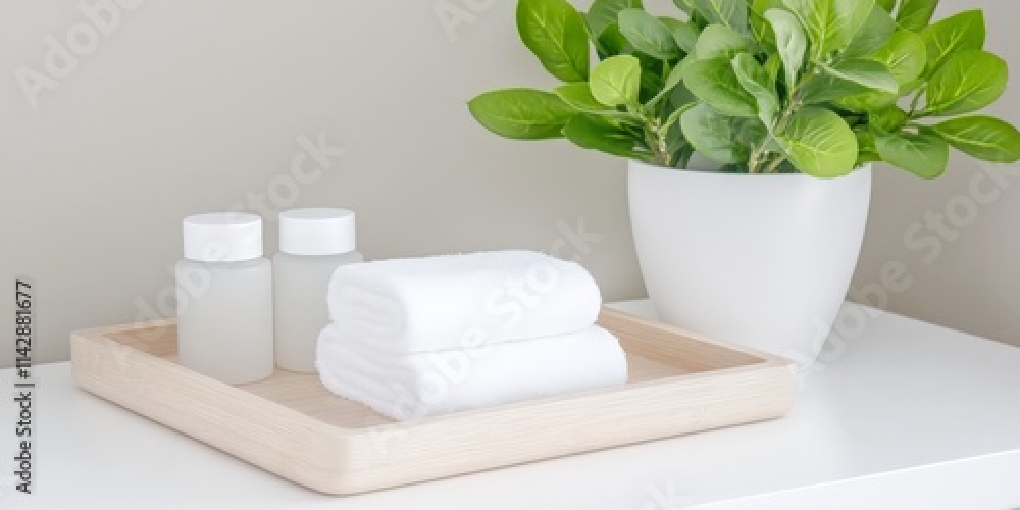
<question>Planning a pinch grasp: is the short white bottle seen at x=225, y=298 narrower than the 0.09 ft finger gap?</question>
<answer>no</answer>
<question>What's the distance to the wooden tray from the camera position (feet)? A rough figure will do.</question>
<answer>approximately 4 ft</answer>
<question>Real size comparison: the white folded towel seen at x=468, y=370 versus the white bottle cap seen at x=223, y=237. Which is bigger?</question>
<answer>the white folded towel</answer>
<question>the wooden tray vs the short white bottle seen at x=225, y=298, which is bigger irl</question>
<answer>the wooden tray</answer>
